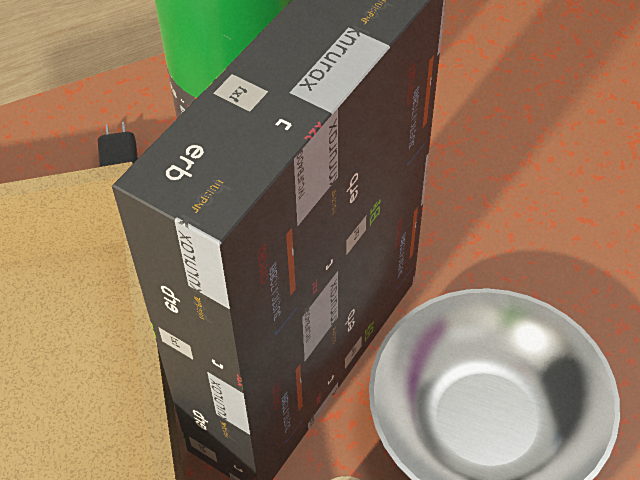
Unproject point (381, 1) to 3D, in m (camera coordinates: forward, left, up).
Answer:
(0.502, -0.030, 0.115)

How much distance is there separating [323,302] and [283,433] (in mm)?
98

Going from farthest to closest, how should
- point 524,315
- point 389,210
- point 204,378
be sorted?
1. point 524,315
2. point 389,210
3. point 204,378

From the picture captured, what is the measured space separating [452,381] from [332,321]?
4.77 inches

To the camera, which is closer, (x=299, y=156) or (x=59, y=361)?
(x=299, y=156)

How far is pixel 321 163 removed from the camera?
477 millimetres

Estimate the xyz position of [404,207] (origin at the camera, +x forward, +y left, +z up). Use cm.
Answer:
(62.7, -5.1, 2.0)

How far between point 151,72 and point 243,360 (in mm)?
413

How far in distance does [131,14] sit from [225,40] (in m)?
1.659

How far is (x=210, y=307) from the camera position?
47.3 cm

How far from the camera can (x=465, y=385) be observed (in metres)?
0.684

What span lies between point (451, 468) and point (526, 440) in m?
0.053

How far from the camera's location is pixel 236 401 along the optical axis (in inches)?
21.42

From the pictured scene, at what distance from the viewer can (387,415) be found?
650mm

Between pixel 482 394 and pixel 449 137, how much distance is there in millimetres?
223

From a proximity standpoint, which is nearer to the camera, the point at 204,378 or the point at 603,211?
the point at 204,378

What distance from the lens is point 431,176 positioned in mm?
790

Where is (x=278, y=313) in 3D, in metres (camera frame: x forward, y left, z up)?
(0.520, 0.021, -0.037)

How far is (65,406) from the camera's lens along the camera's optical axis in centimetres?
68.0

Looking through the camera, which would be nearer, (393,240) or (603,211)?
(393,240)

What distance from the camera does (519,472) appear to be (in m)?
0.649

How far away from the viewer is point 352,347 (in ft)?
2.203

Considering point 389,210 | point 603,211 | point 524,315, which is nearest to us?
point 389,210
